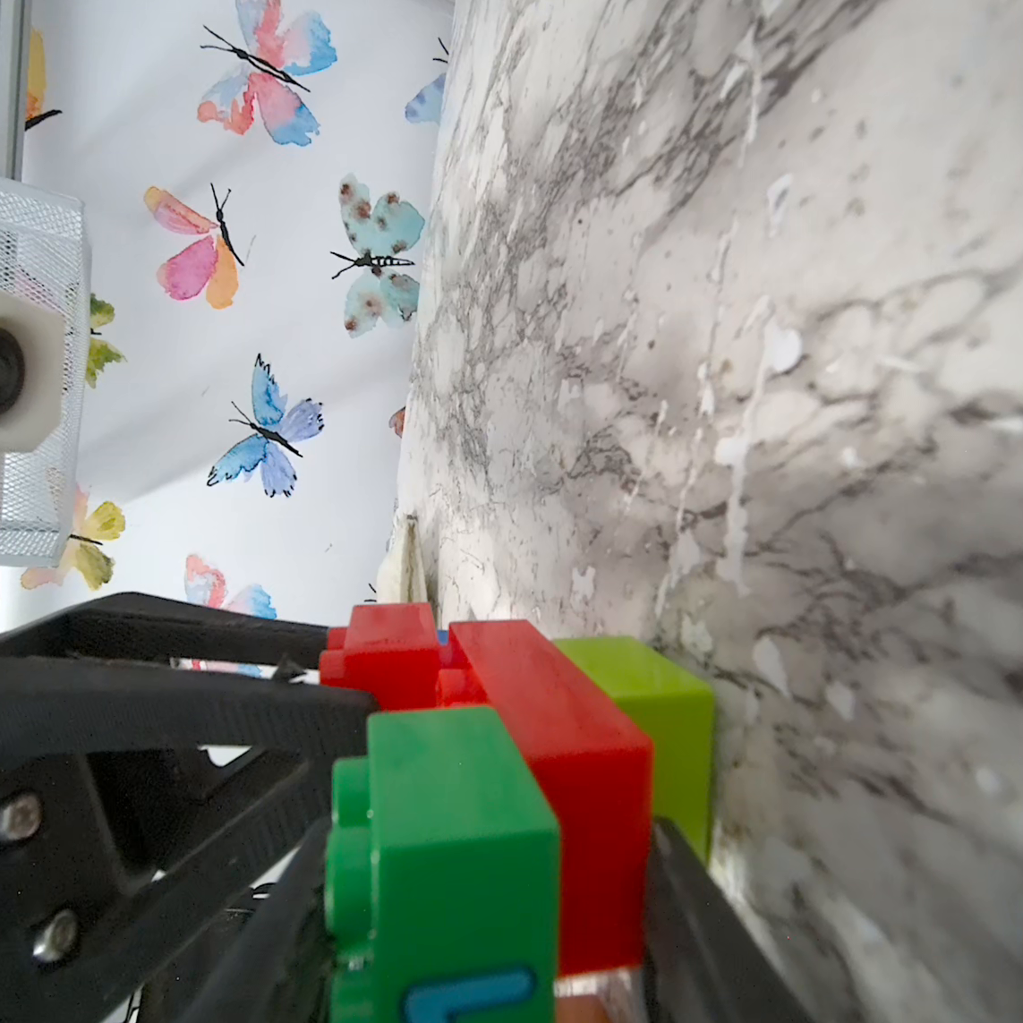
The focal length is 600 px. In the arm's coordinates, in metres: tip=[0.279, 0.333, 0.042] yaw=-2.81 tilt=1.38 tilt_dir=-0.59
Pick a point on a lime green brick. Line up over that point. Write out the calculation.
Lime green brick: at (656, 692)
Going straight down, the gripper lands at: (700, 857)
Offset right in the image ≈ 0.013 m (measured parallel to the ground, though from here the point appears left of the landing spot)
Offset up in the image ≈ 0.024 m
Image right, in the arm's axes = (cos(yaw), sin(yaw)) = (cos(-2.81), sin(-2.81)) = (-0.946, -0.326)
Image up, in the arm's axes = (-sin(yaw), cos(yaw)) = (0.326, -0.946)
Move = offset right * image right + offset up * image up = 0.013 * (-0.946, -0.326) + 0.024 * (0.326, -0.946) = (-0.004, -0.027) m
New position = tip + move = (0.279, 0.333) + (-0.004, -0.027) = (0.275, 0.306) m
Length of the move = sqrt((-0.004)^2 + (-0.027)^2) = 0.027 m
Lined up to begin with (within 0.02 m)? 0.027 >= 0.02, so no
